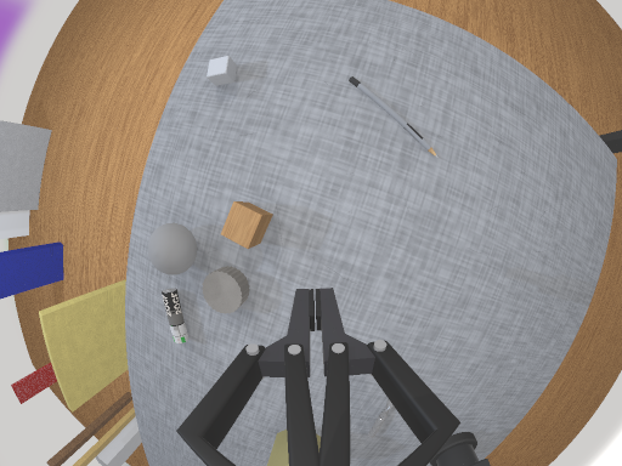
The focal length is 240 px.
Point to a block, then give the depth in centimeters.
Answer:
(246,223), 21.2 centimeters

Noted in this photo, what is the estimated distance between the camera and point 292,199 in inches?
9.59

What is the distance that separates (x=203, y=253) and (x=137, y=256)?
0.379ft

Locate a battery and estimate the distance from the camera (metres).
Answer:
(175, 314), 0.256 metres

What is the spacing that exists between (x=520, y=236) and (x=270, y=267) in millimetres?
300

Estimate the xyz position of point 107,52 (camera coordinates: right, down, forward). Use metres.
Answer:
(-1.706, -1.512, 1.105)

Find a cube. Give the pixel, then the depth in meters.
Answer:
(221,70), 0.213 meters

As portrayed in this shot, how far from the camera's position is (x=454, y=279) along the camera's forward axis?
232 mm

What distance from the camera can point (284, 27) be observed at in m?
0.223

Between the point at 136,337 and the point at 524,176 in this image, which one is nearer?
the point at 524,176

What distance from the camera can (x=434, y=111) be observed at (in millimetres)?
217

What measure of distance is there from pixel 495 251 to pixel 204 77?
408 mm

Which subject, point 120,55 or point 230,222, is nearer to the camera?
point 230,222

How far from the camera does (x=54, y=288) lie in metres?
1.408

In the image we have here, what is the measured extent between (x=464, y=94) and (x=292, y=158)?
21.6 cm

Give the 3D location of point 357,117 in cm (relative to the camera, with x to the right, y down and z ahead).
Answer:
(4.8, -11.9, 22.8)

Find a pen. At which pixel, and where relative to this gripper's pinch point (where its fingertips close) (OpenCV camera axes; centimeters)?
(393, 114), offset (8.1, -15.3, 9.6)

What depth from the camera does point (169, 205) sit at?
0.261 metres

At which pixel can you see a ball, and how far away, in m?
[171, 249], 0.211 m

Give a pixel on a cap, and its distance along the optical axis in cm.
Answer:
(226, 289), 23.6 cm

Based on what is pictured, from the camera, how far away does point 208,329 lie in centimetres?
27.1

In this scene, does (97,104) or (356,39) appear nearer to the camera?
(356,39)

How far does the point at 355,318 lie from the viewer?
0.249m
